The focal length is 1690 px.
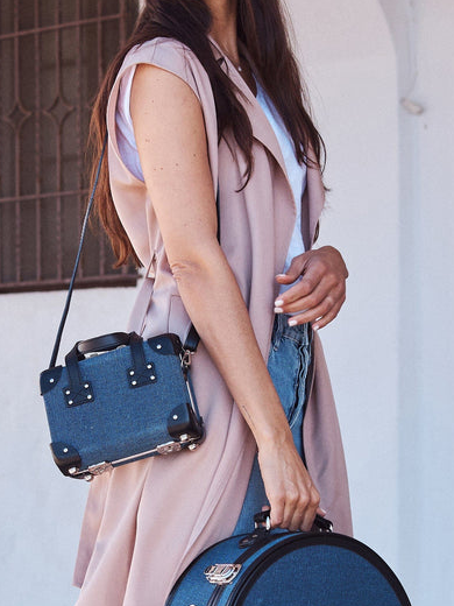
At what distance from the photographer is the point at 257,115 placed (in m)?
2.21

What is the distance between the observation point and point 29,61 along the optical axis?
22.9ft

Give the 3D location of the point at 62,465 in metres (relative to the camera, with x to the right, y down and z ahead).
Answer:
(-0.21, 0.20, 2.12)

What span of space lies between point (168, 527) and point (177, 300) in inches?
11.4

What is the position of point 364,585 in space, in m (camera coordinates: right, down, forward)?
(0.17, 0.35, 2.06)

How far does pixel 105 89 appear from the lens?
7.32 feet

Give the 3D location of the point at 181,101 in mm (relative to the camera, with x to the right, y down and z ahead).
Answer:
(-56, -246, 2084)

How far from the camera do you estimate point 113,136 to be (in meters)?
2.17

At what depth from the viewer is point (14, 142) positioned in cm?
704

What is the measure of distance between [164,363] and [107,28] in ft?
15.6

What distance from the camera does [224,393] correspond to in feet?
6.93

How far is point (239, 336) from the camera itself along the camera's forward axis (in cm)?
206

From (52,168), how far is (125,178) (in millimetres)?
4756

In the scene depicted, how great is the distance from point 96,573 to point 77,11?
4.92m

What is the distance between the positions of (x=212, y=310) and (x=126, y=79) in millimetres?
319

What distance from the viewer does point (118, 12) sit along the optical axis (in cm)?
657

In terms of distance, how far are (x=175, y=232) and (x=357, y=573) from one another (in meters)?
0.47

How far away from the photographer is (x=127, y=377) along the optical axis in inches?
82.2
